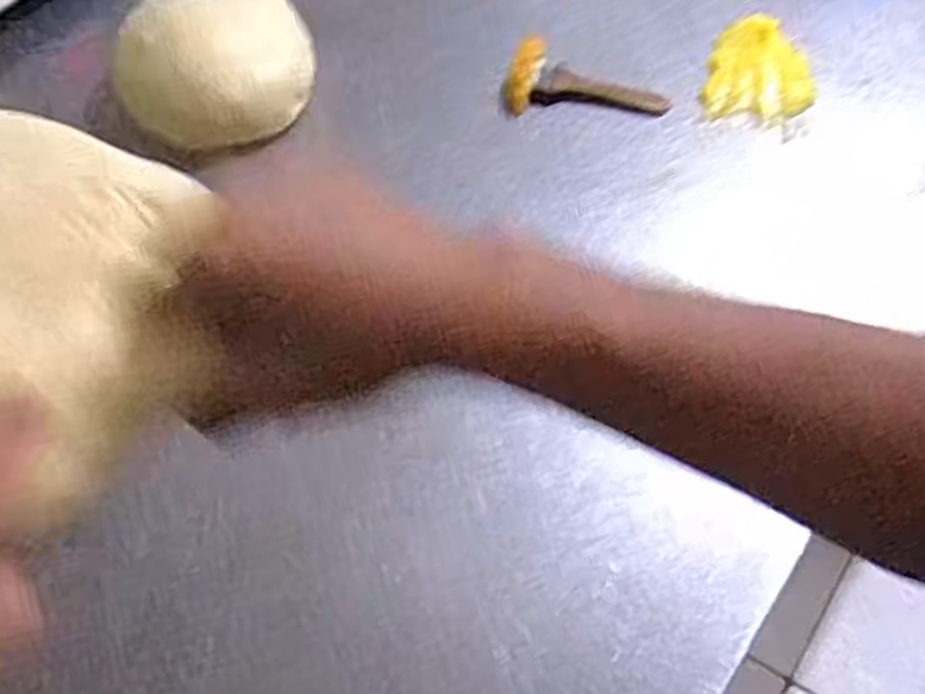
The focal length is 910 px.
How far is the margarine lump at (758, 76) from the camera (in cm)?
78.3
